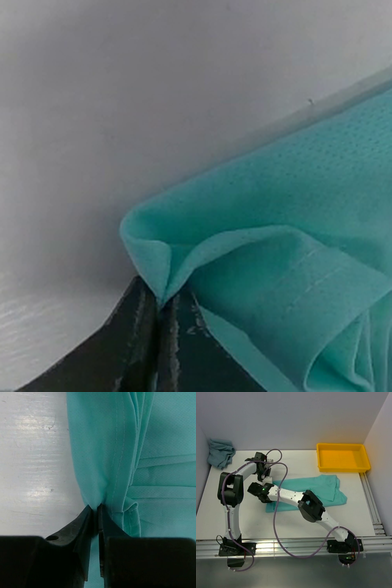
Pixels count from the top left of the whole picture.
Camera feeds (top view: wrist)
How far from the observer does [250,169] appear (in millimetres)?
138

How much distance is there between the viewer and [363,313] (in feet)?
0.506

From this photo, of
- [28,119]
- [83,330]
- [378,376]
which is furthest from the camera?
[378,376]

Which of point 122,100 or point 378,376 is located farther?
point 378,376

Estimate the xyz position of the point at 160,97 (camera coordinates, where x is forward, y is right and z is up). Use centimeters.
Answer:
(12.7, -0.7, 2.0)

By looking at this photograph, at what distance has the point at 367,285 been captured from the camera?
0.505ft

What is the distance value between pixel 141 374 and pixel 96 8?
6.8cm

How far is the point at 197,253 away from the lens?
140 millimetres

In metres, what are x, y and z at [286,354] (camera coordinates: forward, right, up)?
(0.154, 0.023, -0.040)

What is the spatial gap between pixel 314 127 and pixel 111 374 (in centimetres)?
7.6

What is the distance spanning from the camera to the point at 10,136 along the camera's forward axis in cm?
12.4

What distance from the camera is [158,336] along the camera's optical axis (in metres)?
0.108

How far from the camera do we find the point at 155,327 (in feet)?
0.366

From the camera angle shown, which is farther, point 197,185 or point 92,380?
point 197,185

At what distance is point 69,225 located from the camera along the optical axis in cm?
13.7

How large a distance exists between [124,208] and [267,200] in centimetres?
3.3
